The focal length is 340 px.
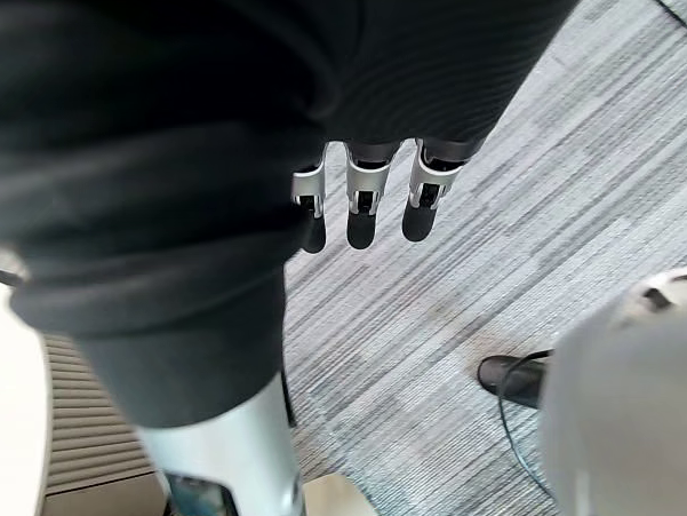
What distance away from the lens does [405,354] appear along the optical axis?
579 millimetres

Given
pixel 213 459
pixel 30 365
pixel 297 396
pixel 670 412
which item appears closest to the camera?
pixel 213 459

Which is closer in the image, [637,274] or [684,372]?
[684,372]

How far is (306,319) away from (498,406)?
1.143 ft

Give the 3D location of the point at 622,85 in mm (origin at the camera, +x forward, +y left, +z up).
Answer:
(588, -462, 286)

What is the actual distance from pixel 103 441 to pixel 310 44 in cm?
66.4

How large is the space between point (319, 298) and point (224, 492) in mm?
595

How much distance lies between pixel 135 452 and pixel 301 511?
2.122 feet

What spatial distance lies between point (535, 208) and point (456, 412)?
35.2 cm

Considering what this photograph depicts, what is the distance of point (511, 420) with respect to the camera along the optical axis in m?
0.51

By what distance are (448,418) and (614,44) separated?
69.2cm

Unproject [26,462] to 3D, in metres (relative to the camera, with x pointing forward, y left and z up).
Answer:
(0.417, 0.404, -0.261)

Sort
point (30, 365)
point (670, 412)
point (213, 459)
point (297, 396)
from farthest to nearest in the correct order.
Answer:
point (297, 396), point (30, 365), point (670, 412), point (213, 459)

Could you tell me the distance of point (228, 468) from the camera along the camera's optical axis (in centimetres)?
6.4

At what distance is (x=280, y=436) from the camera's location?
0.07m

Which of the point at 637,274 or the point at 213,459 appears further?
the point at 637,274

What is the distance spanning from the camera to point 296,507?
76 millimetres

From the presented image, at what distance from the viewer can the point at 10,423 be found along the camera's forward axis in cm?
44.4

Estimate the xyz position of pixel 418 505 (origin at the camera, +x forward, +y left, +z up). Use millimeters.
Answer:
(513, -114, -374)

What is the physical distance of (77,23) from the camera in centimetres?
3.8

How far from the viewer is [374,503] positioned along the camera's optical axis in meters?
0.53

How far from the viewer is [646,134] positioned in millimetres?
558

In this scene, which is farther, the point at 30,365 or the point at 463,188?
the point at 463,188
